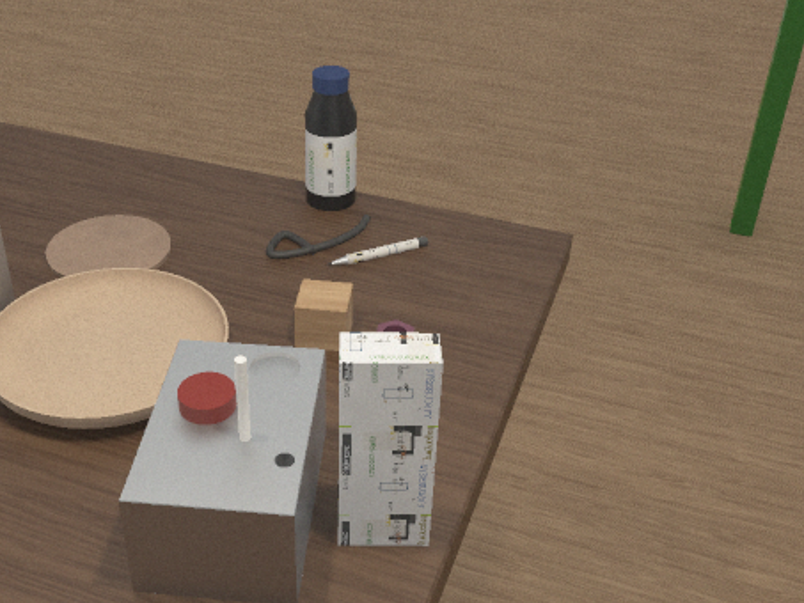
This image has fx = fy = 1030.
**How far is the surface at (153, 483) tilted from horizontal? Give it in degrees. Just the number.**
0

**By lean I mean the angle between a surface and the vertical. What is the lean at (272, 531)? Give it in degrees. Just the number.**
0

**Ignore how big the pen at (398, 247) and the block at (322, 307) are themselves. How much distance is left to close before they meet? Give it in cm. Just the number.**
6.7

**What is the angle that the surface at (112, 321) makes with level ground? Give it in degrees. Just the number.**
0

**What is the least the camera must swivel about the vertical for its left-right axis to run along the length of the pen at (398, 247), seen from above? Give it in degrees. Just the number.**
27

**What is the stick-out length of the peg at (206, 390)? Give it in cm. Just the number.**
1.1

